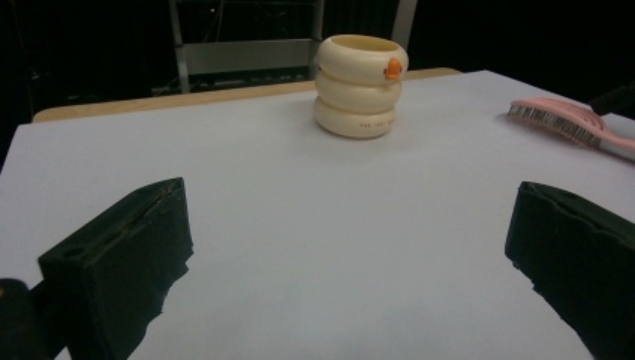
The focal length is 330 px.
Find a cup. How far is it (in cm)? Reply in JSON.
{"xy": [361, 86], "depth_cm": 34.9}
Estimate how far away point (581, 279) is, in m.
0.070
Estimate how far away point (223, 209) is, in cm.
26.5
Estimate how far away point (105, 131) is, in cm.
35.5
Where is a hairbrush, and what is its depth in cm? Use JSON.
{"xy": [566, 125], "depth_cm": 41.7}
